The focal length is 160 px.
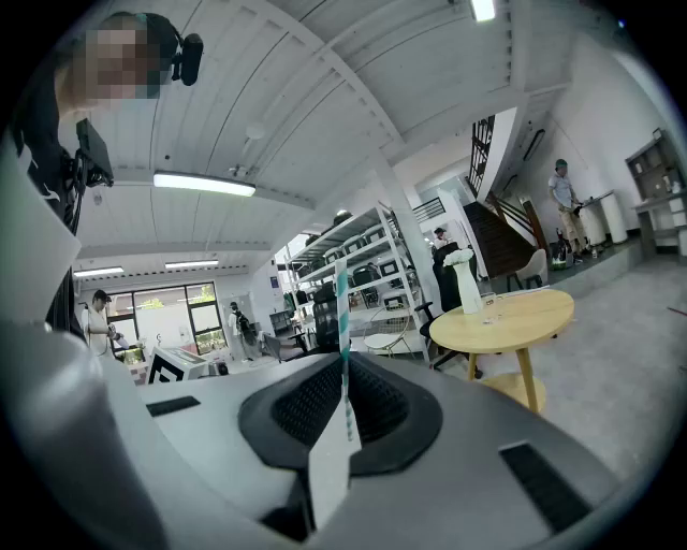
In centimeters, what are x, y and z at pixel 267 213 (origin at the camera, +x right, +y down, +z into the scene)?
(-150.5, -116.4, 284.2)

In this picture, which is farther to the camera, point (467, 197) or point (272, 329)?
point (467, 197)

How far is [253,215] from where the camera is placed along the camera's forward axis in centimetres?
275.4

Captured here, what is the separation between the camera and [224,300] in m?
4.233

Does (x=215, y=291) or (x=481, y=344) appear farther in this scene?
(x=215, y=291)

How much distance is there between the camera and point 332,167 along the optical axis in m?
2.255

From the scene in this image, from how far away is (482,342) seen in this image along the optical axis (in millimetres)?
375

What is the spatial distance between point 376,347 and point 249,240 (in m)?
3.731

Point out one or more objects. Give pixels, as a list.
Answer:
- striped straw (342, 306)

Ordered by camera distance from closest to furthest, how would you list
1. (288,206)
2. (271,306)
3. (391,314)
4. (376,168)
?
(391,314), (376,168), (288,206), (271,306)

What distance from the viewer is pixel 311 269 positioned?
266.2 cm

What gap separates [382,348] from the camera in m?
1.312

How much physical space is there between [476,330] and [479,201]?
6.819 m

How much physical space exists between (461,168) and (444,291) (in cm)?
733.5

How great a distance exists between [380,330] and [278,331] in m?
3.905

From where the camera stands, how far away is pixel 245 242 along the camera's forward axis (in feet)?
11.769

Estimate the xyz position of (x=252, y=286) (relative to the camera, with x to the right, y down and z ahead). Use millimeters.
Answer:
(-3146, 425, 5028)

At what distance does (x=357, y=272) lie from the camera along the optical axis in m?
2.163
